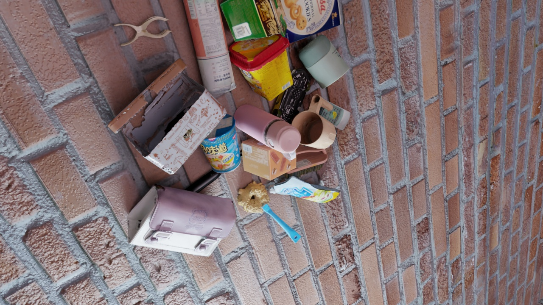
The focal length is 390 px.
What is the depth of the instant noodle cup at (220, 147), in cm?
87.6
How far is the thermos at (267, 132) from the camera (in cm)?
85.9
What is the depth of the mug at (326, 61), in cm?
94.1
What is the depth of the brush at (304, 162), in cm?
102.7
